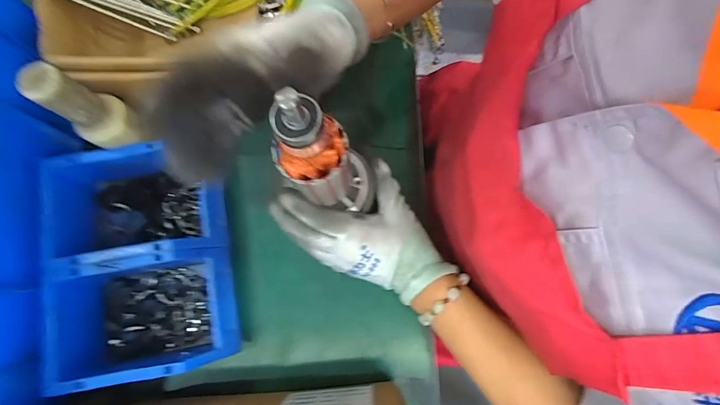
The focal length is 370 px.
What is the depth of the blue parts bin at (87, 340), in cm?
36.2
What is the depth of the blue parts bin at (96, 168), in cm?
38.1
